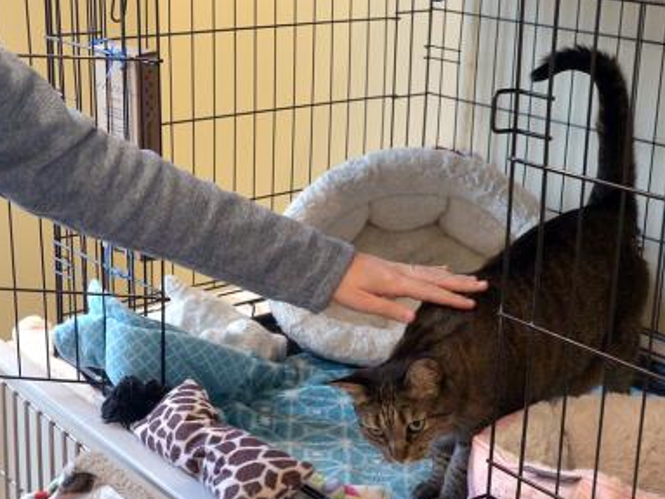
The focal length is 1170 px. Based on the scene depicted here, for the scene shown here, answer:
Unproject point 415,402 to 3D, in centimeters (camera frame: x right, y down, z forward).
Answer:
(11, 21, 160)

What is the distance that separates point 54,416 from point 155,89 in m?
0.57

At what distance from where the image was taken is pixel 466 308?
142 centimetres

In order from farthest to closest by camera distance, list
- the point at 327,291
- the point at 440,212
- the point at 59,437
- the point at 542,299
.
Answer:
the point at 440,212, the point at 59,437, the point at 542,299, the point at 327,291

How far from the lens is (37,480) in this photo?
6.71 ft

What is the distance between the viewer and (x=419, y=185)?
90.0 inches

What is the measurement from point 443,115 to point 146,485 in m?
1.28

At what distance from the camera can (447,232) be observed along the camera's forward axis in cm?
236

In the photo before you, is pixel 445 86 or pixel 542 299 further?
pixel 445 86

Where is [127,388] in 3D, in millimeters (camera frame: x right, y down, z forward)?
(-328, 222, 1862)

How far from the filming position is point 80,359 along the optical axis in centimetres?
202

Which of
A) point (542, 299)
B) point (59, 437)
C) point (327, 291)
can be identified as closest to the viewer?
point (327, 291)

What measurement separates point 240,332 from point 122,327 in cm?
29

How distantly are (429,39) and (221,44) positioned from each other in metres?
0.83

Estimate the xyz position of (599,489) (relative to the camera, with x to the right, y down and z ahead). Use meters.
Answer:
(0.30, 0.27, 1.32)

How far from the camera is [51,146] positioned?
1202 millimetres

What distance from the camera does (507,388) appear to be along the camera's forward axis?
162cm

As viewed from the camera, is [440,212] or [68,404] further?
[440,212]

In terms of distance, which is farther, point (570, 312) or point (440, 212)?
point (440, 212)

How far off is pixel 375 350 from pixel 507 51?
74 centimetres

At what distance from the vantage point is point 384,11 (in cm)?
267

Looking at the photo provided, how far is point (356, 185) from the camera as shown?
88.9 inches

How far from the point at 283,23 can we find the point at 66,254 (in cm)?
91
